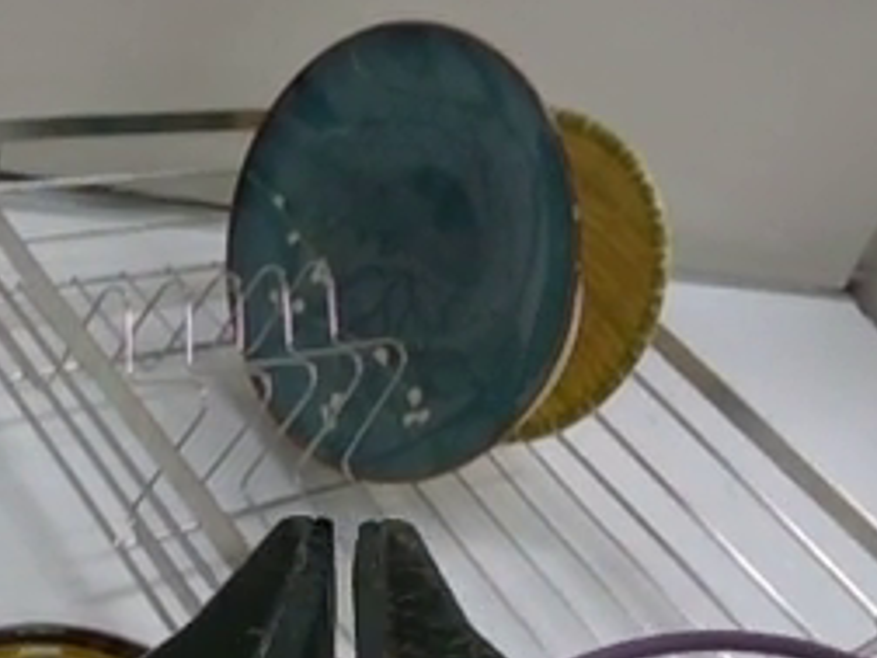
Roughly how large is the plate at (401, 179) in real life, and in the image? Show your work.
Physical size ≈ 20.5 cm
Edge pixels: (403, 22), (403, 478)
Size in the image = 478 - 22 = 456 px
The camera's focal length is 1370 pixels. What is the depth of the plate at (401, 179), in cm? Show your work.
Depth = focal length * physical size / size in the image = 1370 * 20.5 / 456 = 61.6 cm
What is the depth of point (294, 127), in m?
0.643
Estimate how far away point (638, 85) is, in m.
0.926
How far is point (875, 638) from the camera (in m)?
0.693
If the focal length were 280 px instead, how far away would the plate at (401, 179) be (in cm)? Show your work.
Depth = focal length * physical size / size in the image = 280 * 20.5 / 456 = 12.6 cm
